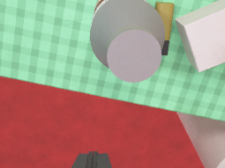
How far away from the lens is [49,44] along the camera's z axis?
31.9cm

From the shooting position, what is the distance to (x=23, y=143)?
3.810 feet

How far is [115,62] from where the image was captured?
16.0 centimetres

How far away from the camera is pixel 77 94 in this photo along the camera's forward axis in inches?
42.83

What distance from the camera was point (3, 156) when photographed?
118.2 centimetres

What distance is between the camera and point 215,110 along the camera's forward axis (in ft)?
1.17

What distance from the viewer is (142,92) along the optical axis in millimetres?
344
